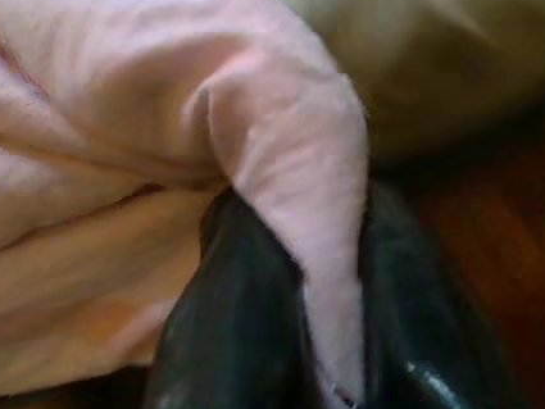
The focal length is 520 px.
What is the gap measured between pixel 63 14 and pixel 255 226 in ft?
0.174

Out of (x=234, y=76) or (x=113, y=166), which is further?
(x=113, y=166)

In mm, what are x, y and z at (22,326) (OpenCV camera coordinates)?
(-55, 27, 116)

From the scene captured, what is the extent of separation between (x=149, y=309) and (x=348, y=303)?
2.36 inches

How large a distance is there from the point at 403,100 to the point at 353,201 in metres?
0.173

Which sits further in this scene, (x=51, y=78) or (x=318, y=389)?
(x=51, y=78)

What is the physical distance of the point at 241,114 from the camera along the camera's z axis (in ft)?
0.228

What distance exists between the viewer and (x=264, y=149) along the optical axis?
2.65 inches

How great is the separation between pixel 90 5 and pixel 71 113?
1.8cm

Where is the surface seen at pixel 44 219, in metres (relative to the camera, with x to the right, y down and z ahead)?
(-0.045, 0.003, 0.101)

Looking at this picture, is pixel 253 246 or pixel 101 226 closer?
pixel 253 246

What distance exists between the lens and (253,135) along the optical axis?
2.70 inches

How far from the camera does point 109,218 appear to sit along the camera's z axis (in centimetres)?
10.3

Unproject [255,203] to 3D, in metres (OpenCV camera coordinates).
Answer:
(-0.002, 0.000, 0.067)

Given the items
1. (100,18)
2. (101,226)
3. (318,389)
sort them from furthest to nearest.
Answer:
(101,226) > (100,18) > (318,389)

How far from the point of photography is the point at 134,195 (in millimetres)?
103

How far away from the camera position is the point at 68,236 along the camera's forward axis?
0.343 feet

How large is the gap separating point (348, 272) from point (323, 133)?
18 millimetres

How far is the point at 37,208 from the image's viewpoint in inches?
3.88

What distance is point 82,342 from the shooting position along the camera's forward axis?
4.61 inches

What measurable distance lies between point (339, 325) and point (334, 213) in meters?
0.014

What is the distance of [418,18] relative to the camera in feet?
0.662

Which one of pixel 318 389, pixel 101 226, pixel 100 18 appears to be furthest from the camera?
pixel 101 226
